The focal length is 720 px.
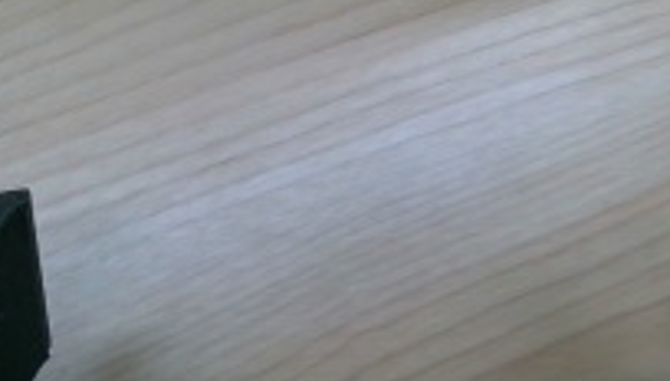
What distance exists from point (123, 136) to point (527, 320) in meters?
0.08

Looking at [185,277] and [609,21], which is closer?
[185,277]

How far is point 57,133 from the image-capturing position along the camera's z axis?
12.5 cm

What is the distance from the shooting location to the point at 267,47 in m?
0.14

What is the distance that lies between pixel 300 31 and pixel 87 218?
0.177 feet

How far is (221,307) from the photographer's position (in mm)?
114

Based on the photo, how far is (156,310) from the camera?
113mm

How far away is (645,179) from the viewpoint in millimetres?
130

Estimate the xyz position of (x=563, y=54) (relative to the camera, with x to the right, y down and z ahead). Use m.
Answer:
(0.045, -0.027, 0.141)

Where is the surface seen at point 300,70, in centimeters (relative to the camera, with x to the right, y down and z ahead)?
(-0.7, -2.3, 13.5)

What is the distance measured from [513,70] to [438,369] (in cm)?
6.0

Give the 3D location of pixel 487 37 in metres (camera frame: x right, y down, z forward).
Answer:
(0.030, -0.030, 0.141)

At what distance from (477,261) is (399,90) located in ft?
0.12

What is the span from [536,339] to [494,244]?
0.02 metres

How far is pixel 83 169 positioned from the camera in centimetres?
12.3

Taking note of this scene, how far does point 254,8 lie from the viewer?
0.460 ft

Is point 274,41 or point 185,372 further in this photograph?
point 274,41

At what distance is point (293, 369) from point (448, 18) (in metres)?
0.08

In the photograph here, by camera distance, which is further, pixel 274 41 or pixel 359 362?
pixel 274 41

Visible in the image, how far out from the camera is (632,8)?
0.15 meters

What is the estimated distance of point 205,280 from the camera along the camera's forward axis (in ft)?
0.38
